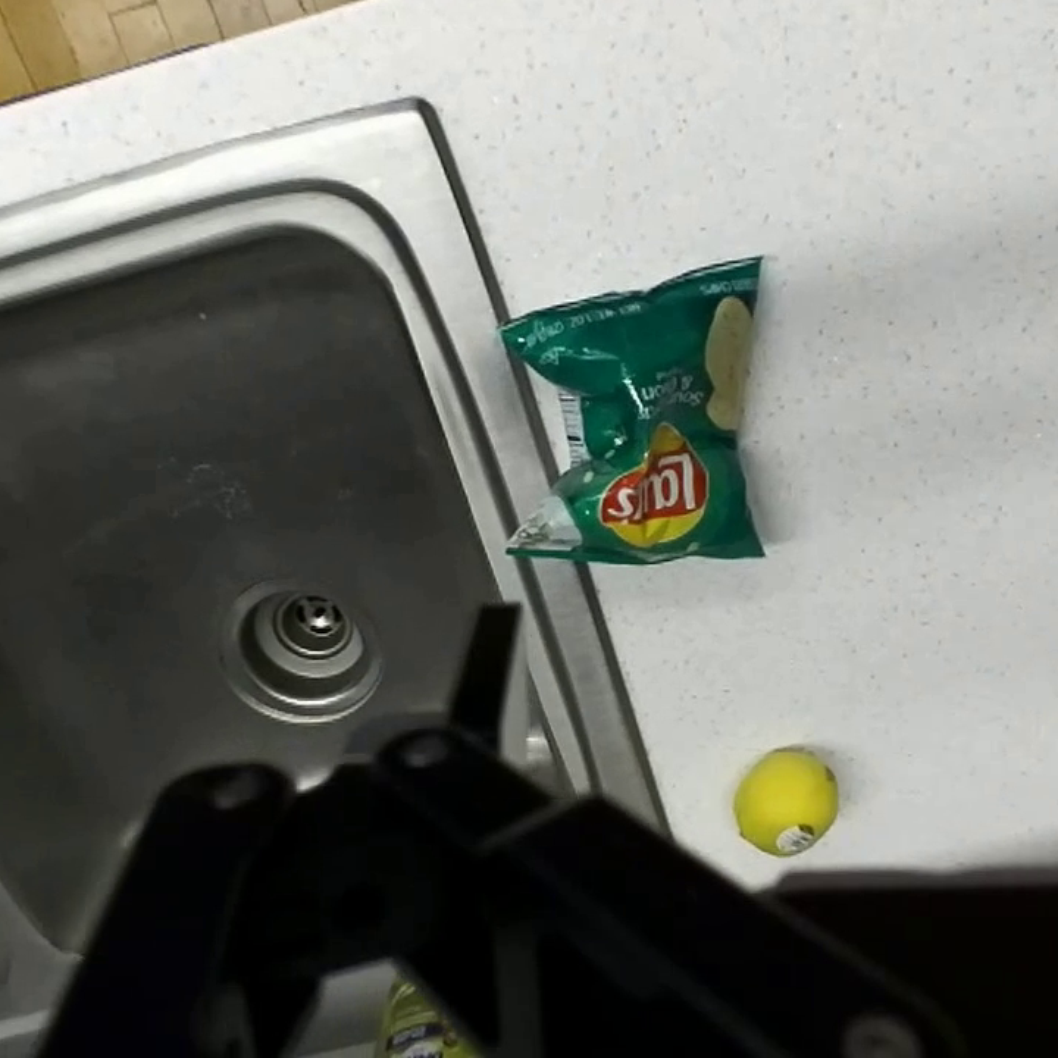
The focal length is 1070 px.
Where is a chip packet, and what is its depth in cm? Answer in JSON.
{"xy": [675, 381], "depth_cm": 48.5}
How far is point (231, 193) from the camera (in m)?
0.49
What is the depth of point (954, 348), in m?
0.54
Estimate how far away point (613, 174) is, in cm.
49.7
